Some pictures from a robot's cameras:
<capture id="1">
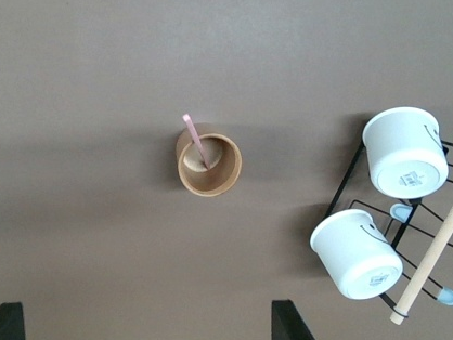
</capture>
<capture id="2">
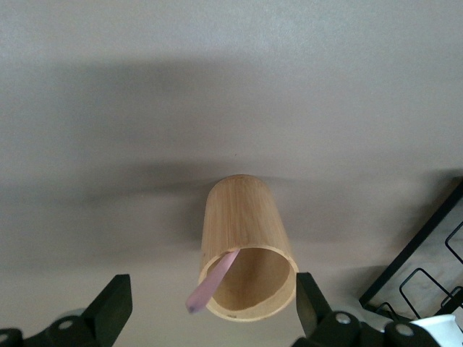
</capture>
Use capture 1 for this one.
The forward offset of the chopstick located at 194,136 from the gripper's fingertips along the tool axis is 40.0 centimetres.
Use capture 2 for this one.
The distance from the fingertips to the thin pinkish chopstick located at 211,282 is 1.4 centimetres.
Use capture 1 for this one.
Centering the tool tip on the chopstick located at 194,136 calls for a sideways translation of 3.8 centimetres right.
